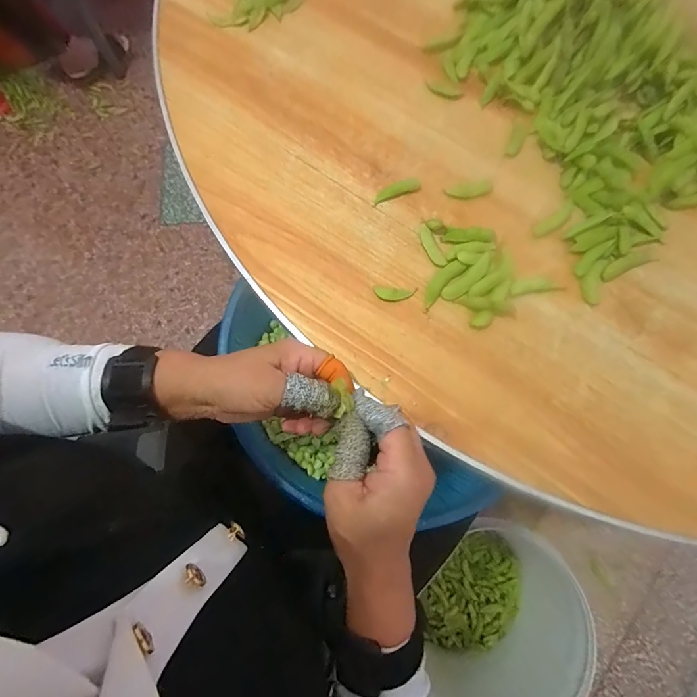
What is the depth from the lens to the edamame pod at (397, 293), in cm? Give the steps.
Edges: (373, 288), (415, 292)
Physical size across the line of sight: about 3.7 cm
Size in pixels = sqrt((415 - 373)^2 + (292 - 288)^2) = 42 px
Focal length: about 380 px
Distance from the camera = focal length * physical size / size in pixels = 380 * 3.7 / 42 = 33.5 cm
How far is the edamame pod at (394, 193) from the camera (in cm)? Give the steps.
Edges: (374, 199), (421, 184)
Physical size across the line of sight: about 4.7 cm
Size in pixels = sqrt((421 - 374)^2 + (199 - 184)^2) = 49 px
Distance from the camera = focal length * physical size / size in pixels = 380 * 4.7 / 49 = 36.4 cm
